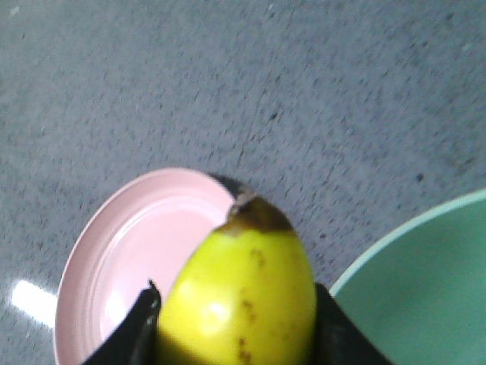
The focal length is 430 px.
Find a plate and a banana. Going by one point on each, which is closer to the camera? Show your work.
Plate: at (122, 249), depth ≈ 38.3 cm
Banana: at (240, 289), depth ≈ 8.3 cm
Depths: 8.3 < 38.3
Closer: banana
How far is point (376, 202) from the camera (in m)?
0.28
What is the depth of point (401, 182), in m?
0.28
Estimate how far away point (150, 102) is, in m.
0.45
